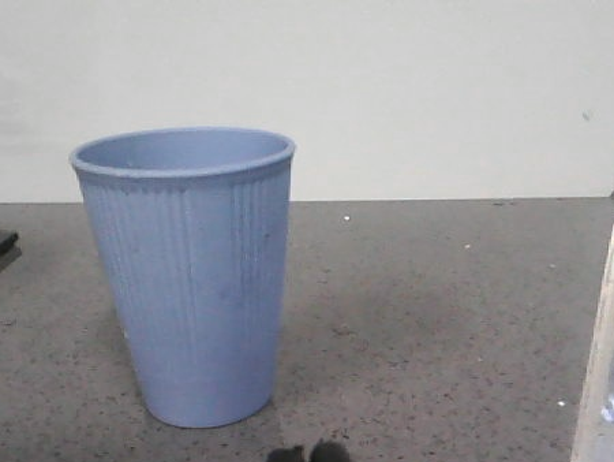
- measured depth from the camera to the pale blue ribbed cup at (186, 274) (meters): 0.23
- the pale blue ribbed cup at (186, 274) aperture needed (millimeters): 66
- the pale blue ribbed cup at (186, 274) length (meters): 0.13
